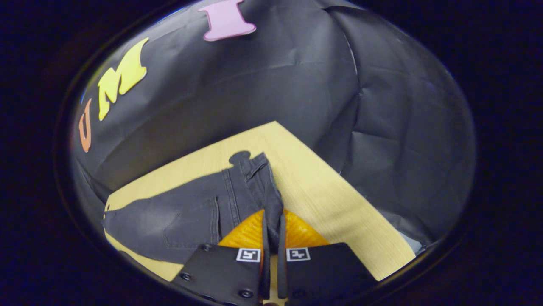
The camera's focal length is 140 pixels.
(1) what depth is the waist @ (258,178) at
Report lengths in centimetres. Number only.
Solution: 20.6
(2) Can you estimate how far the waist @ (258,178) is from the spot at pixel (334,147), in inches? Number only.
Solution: 20.2
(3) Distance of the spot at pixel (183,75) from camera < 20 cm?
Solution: No.
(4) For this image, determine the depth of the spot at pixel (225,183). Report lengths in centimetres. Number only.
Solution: 22.8
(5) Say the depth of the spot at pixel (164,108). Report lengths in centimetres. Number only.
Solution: 29.3
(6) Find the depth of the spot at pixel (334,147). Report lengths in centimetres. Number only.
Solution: 59.7
